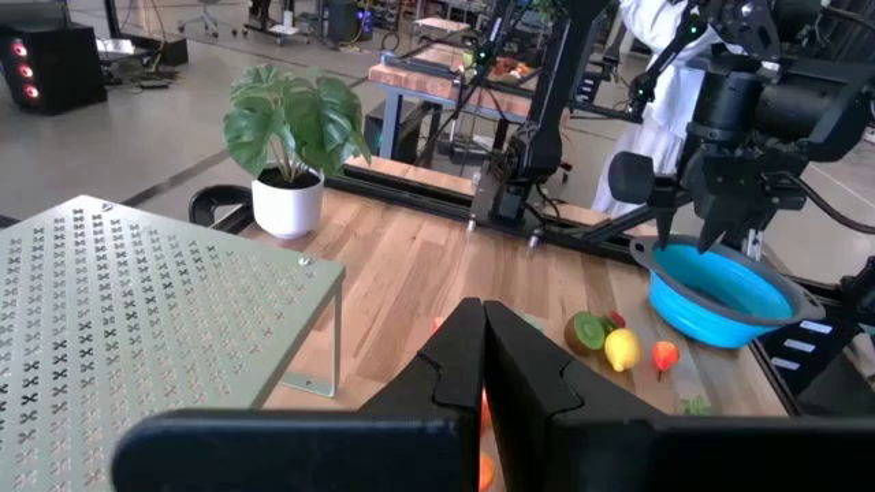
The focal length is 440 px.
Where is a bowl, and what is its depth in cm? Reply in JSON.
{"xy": [740, 287], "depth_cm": 66.5}
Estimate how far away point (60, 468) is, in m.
0.187
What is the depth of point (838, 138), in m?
0.358
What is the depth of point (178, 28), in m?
4.967
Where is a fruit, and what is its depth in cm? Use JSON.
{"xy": [621, 342], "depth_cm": 51.6}
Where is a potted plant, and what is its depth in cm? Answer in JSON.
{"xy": [293, 120], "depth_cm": 49.7}
